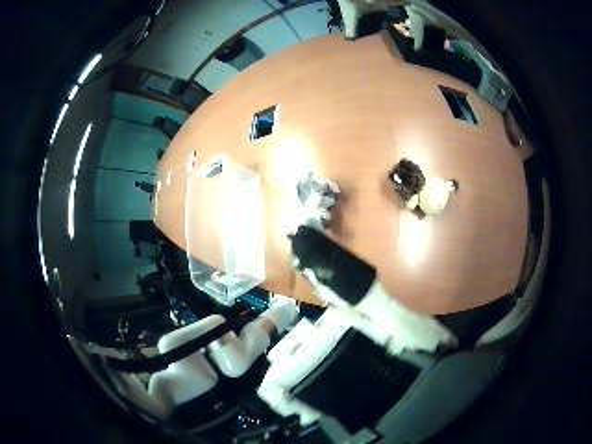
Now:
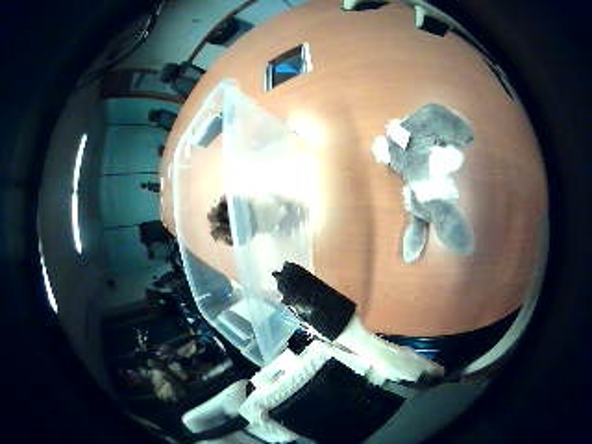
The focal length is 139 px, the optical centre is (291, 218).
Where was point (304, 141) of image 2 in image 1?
[265, 182]
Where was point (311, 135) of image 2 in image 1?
[269, 179]
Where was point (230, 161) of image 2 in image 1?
[224, 199]
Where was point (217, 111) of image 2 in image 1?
[218, 163]
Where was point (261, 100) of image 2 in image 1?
[246, 147]
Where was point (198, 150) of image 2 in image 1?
[205, 179]
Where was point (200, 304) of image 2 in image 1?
[194, 277]
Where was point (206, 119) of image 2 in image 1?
[212, 166]
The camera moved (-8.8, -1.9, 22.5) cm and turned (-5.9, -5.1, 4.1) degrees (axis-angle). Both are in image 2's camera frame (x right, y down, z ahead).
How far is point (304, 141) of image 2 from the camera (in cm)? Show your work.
Same point in image 1: (265, 182)
Lens distortion: too large to triangulate
Depth by eye ≈ 26.4 cm
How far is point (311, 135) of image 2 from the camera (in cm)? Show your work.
Same point in image 1: (269, 179)
Lens distortion: too large to triangulate
Depth by eye ≈ 25.4 cm
